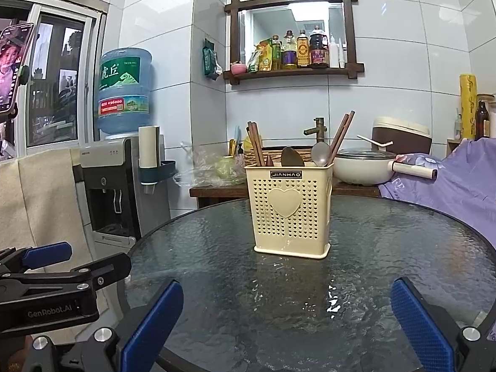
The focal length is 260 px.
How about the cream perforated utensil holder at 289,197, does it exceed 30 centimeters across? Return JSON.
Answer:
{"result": false}
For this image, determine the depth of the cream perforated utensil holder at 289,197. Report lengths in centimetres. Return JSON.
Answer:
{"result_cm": 42.4}
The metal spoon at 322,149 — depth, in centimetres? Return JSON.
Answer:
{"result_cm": 43.9}
